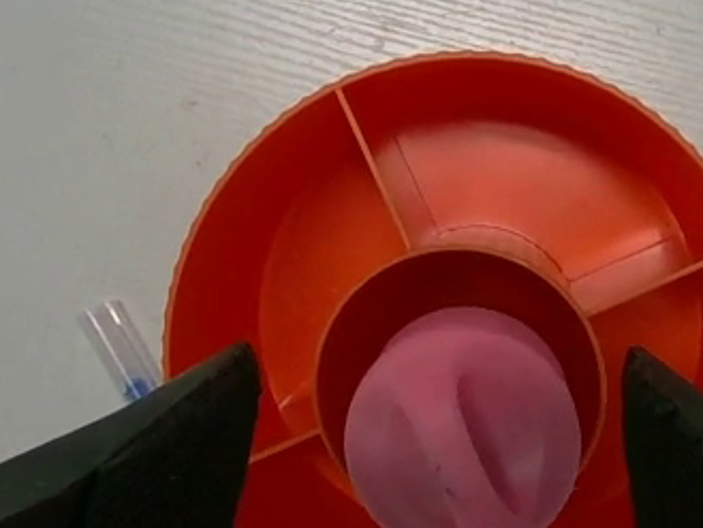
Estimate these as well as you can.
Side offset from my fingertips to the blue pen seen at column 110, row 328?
Approximately 126 millimetres left.
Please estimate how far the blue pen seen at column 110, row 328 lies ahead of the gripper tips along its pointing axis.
About 92 millimetres.
